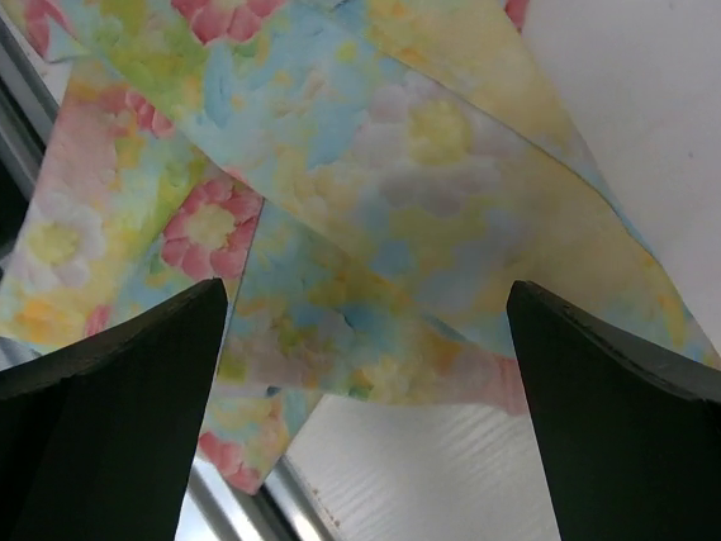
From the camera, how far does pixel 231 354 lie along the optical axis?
217 mm

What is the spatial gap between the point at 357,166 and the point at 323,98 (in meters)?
0.036

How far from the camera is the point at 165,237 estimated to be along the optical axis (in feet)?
0.726

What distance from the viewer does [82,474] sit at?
0.253 ft

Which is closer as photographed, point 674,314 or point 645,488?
point 645,488

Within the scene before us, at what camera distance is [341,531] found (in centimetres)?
22.7

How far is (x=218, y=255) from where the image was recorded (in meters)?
0.216

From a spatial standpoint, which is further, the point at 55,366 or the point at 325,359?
the point at 325,359

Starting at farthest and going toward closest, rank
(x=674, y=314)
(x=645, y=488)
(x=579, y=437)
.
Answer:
(x=674, y=314) → (x=579, y=437) → (x=645, y=488)

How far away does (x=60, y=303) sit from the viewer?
0.224 m

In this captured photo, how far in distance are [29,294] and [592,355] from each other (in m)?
0.232

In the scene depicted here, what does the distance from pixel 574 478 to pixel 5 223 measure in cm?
26.7

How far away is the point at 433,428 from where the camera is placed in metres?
0.227

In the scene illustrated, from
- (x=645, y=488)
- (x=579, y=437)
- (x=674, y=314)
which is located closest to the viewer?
(x=645, y=488)

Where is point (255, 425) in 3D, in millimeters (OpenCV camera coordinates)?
(-48, 69, 225)

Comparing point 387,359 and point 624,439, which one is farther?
point 387,359

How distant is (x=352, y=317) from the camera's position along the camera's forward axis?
0.706ft

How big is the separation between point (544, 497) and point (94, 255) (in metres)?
0.228

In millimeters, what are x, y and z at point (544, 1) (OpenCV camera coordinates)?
(89, -130, 243)

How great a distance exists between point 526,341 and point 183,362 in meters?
0.088

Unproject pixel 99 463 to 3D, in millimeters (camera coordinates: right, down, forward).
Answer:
(-43, 31, 82)

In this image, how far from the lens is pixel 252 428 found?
0.225 metres

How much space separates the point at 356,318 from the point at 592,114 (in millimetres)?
146
